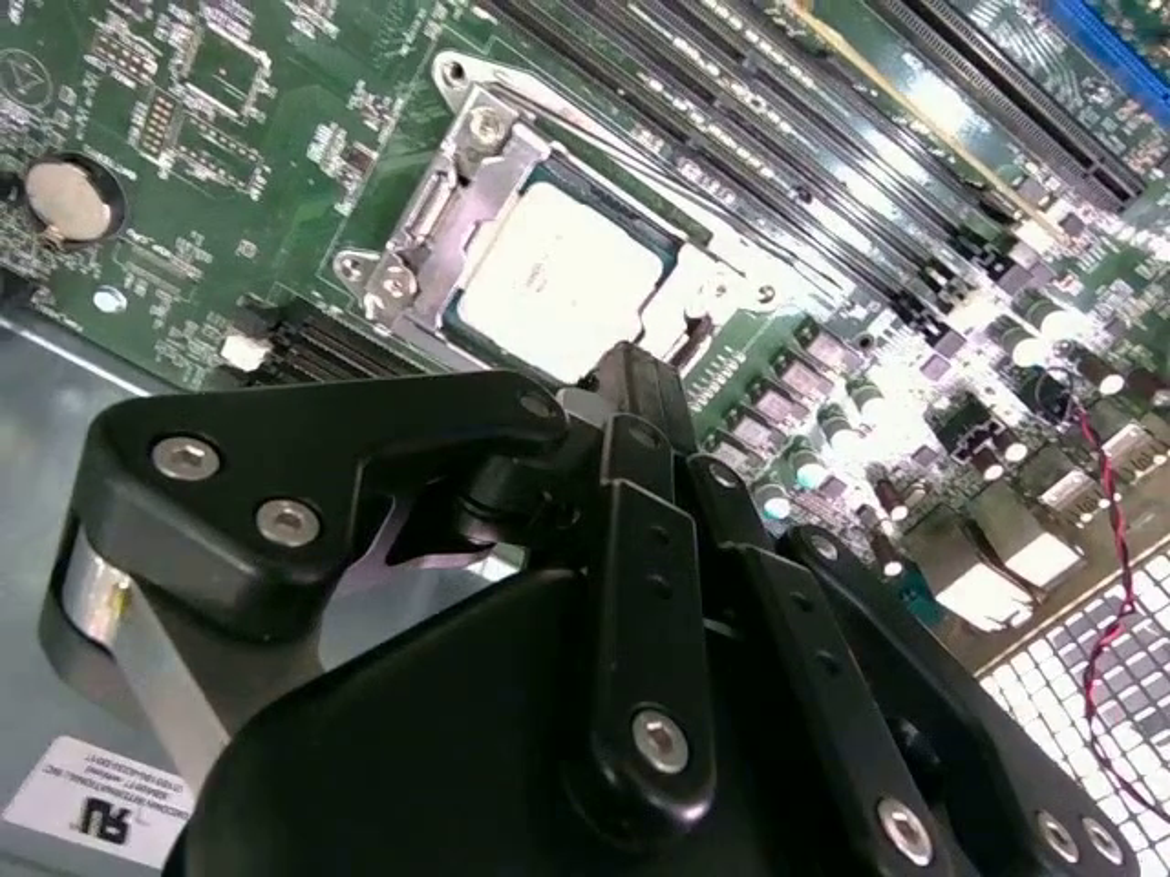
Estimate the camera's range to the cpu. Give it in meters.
0.184m
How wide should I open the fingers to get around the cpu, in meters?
0.042m
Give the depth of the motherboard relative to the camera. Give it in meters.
0.176m
